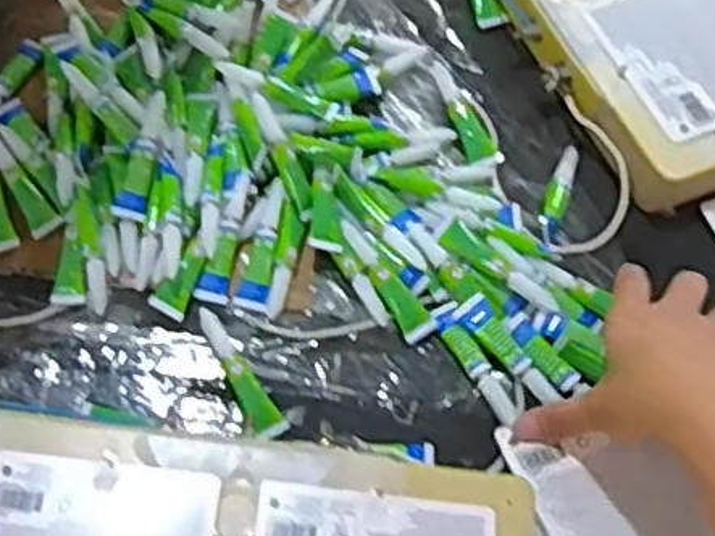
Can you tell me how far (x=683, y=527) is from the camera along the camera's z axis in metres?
0.47

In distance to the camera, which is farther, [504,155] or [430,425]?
[504,155]

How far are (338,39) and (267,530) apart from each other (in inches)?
12.82

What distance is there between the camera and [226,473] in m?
0.46

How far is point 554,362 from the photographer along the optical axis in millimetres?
530

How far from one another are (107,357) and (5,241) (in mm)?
99

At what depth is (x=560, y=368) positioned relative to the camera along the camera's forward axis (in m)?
0.53

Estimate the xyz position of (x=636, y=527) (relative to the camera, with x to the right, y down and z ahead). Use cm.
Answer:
(13.6, 12.8, 47.5)

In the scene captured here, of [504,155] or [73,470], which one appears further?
[504,155]

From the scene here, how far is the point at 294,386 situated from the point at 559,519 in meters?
0.16

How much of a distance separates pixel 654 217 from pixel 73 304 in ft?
1.18

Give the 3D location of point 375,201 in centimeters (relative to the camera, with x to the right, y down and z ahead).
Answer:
(0.9, -4.0, 56.4)

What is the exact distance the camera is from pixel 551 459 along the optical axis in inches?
19.76

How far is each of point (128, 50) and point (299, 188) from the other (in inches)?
5.80

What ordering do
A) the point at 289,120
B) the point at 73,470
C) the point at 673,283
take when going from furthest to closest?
the point at 289,120 > the point at 673,283 > the point at 73,470

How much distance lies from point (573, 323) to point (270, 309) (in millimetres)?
172

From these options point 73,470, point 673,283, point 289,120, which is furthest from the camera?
point 289,120

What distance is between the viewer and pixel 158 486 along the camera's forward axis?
1.490ft

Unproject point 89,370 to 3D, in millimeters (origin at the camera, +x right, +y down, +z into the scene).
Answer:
(-154, 59, 519)

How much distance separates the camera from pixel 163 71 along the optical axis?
574 millimetres

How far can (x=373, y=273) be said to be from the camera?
549mm

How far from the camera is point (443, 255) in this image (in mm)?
554

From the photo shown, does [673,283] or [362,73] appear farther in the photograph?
[362,73]
